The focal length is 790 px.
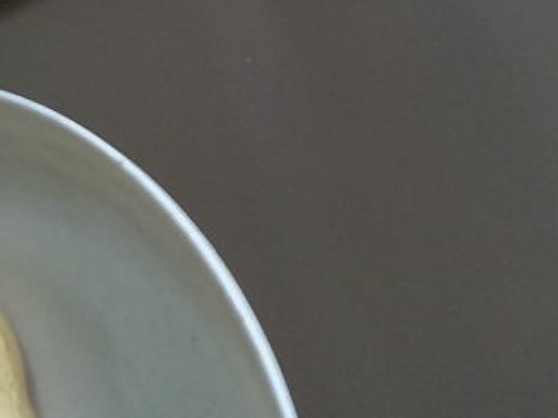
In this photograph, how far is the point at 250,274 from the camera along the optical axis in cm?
36.6

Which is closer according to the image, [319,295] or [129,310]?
[129,310]

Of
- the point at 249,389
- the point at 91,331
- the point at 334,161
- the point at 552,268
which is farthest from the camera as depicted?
the point at 334,161

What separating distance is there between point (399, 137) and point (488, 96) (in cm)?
4.1

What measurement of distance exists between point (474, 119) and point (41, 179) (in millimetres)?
203

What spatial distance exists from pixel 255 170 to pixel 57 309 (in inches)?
6.91

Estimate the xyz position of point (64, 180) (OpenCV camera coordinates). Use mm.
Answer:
(-53, -7, 194)

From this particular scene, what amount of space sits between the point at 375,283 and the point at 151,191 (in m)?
0.188

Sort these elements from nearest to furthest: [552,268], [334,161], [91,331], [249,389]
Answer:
1. [249,389]
2. [91,331]
3. [552,268]
4. [334,161]

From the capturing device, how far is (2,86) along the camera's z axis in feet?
1.322

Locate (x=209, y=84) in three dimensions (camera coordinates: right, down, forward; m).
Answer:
(-0.033, -0.059, 0.371)

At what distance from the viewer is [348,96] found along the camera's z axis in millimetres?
352

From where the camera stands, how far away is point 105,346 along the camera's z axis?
0.198 m

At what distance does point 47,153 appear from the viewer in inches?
7.49

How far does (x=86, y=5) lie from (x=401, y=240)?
0.194 metres

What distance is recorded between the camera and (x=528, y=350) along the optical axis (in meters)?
0.334

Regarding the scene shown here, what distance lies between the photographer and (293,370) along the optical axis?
0.361 m

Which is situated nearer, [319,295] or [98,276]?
[98,276]

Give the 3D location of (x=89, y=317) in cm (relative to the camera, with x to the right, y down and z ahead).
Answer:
(-4.7, 2.7, 19.8)

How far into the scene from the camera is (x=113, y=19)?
1.260 ft

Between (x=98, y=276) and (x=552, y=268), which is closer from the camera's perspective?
(x=98, y=276)

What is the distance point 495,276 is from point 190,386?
0.606ft

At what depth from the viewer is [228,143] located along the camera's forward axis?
368mm
